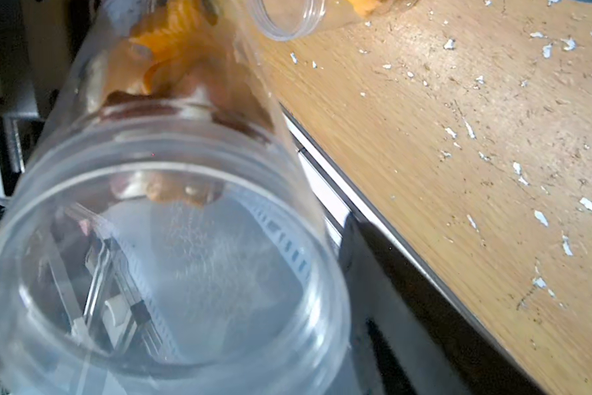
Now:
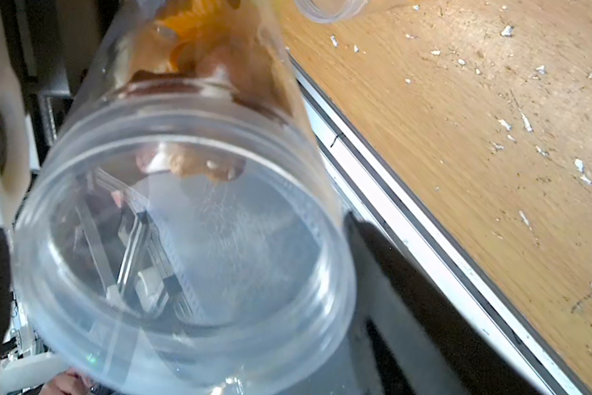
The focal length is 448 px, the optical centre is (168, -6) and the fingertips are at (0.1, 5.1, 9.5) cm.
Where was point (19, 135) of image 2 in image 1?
out of view
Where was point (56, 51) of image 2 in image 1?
[24, 70]
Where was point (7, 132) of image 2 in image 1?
out of view
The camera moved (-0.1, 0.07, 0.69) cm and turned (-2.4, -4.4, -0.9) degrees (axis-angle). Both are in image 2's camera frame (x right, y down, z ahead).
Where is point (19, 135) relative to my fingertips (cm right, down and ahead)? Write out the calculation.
Match in image 1: out of view, so can't triangulate
Depth: about 11.4 cm
Right of the camera: about -3.8 cm
Down from the camera: about 3.4 cm
From the fingertips = (right, down, depth) - fingertips = (-3.8, 3.4, 11.4) - (0.1, 5.1, 9.5) = (-3.9, -1.7, 1.9) cm
Would closing now pinch that exact spot? no
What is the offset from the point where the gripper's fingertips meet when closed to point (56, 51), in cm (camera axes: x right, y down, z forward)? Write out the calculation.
Match in image 1: (24, 70)
Lens distortion: small
Corrected for the turn = (24, 70) rotated by (2.4, 4.4, 0.9) degrees = (61, 47)
Shift in x = 61 - 56 = 5 px, too small to triangulate
Depth: about 15.9 cm
Right of the camera = (x - centre x) * depth / focal length = (56 - 168) * 15.9 / 448 = -4.0 cm
Down from the camera = (y - centre y) * depth / focal length = (51 - (-6)) * 15.9 / 448 = 2.0 cm
From the fingertips = (right, down, depth) - fingertips = (-4.0, 2.0, 15.9) - (0.1, 5.1, 9.5) = (-4.1, -3.1, 6.4) cm
Would closing now pinch that exact spot? no
